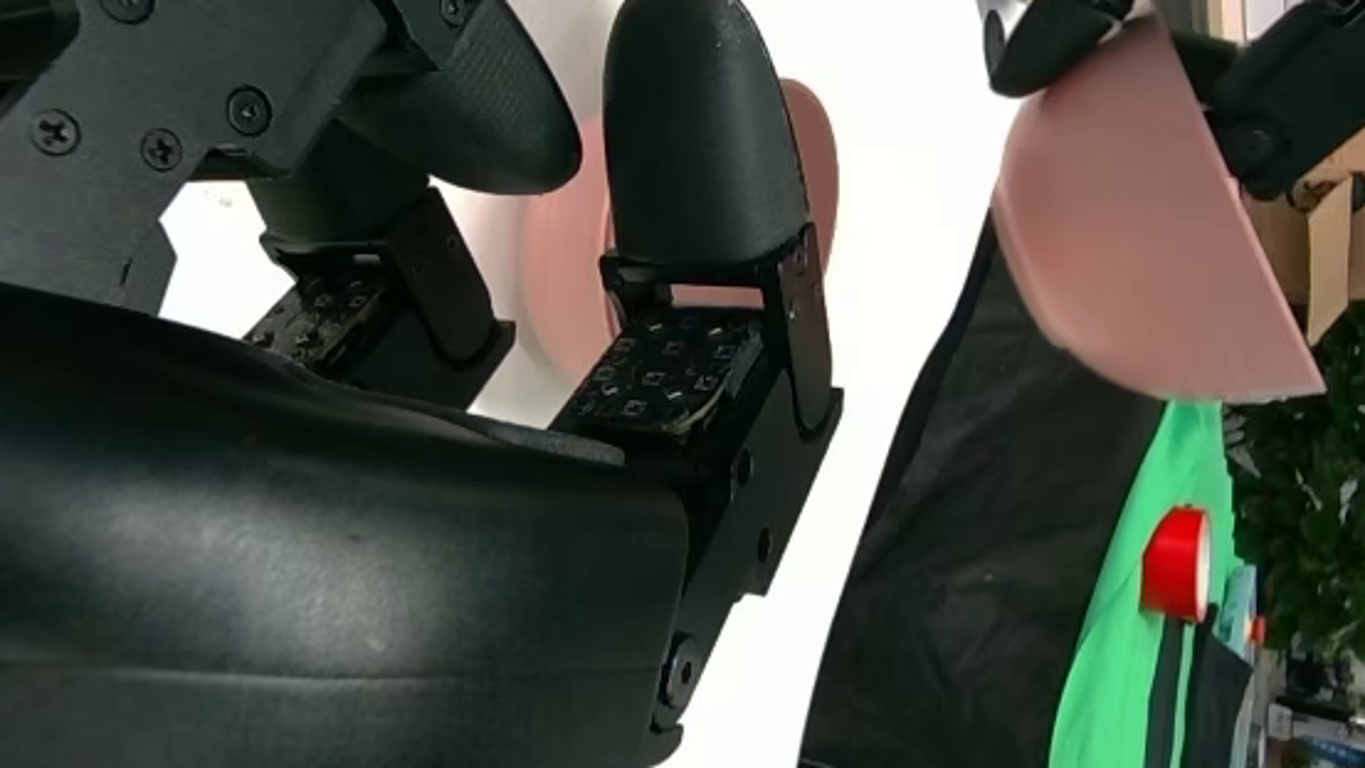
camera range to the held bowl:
26.8 centimeters
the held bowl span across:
7.0 centimeters
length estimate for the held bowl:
10.1 centimeters
